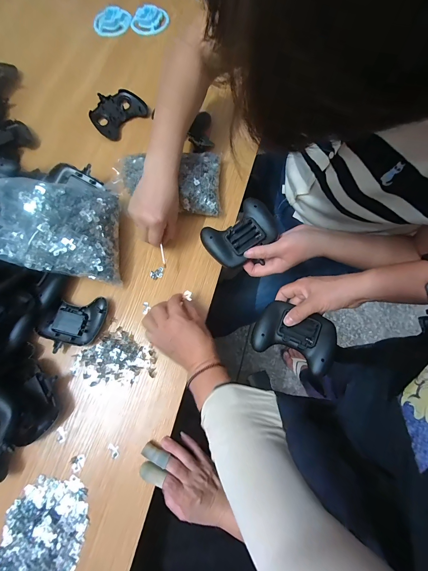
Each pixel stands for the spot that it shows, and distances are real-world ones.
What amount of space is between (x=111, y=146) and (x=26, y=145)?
0.20 metres

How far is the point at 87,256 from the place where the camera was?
42.8 centimetres

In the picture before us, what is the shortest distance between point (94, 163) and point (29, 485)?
61.2cm

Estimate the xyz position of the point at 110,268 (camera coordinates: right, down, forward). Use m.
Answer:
(-0.182, -0.029, 0.449)

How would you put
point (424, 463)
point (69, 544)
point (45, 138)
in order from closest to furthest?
point (424, 463) → point (69, 544) → point (45, 138)

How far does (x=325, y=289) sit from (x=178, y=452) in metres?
0.34

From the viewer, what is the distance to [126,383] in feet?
1.44

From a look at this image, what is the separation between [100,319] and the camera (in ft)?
1.51

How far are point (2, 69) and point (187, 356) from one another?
2.743ft

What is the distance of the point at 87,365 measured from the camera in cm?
45.0

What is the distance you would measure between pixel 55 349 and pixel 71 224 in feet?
0.71

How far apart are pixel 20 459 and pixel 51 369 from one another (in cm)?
14.3

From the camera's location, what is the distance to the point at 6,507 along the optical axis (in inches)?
15.97

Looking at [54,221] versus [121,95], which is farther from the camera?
[121,95]

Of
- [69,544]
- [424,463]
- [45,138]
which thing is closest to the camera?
[424,463]

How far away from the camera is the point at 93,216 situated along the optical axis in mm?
434

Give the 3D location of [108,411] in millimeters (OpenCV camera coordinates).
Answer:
(-178, 213, 432)

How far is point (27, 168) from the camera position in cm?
57.1

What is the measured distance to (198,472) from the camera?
1.356 feet

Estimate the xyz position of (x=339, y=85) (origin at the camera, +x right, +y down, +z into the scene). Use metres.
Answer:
(0.111, -0.177, 0.227)

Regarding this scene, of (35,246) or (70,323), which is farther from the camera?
(70,323)

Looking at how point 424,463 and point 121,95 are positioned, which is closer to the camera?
point 424,463

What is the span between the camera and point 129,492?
41.7 centimetres
